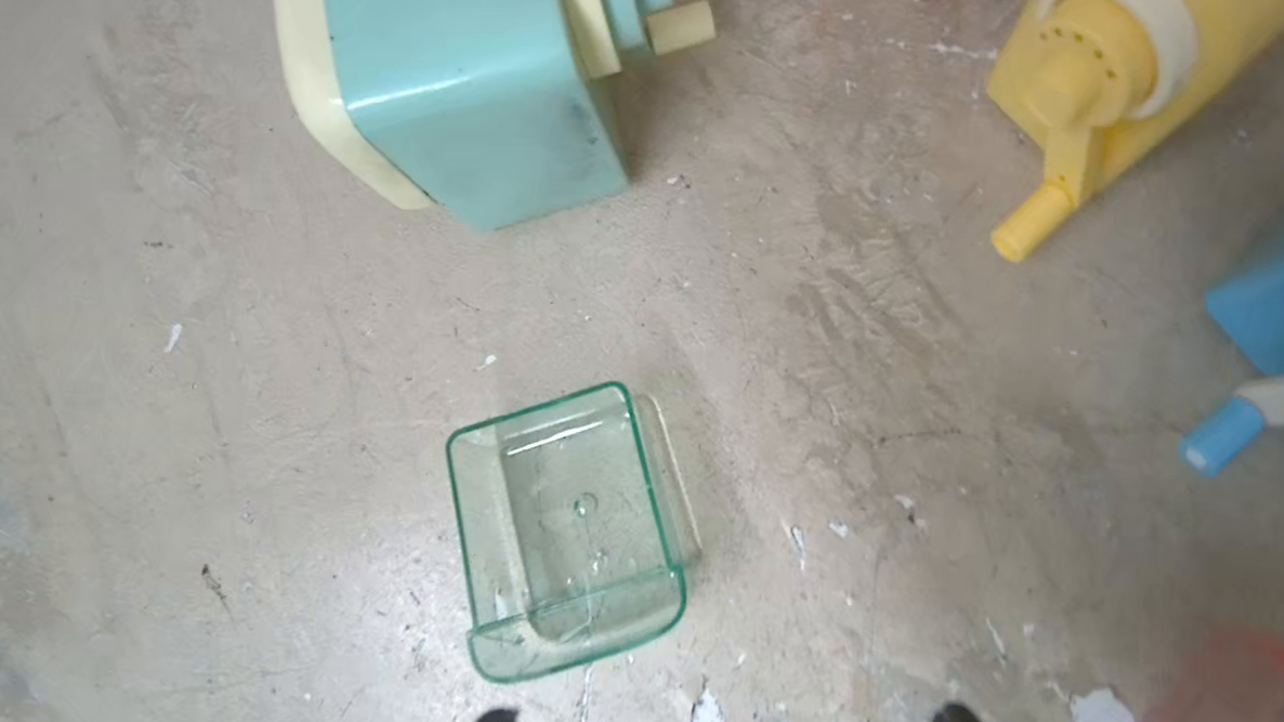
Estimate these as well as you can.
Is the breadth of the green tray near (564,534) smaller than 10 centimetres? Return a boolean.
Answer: True
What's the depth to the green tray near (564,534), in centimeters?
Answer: 21.4 centimetres
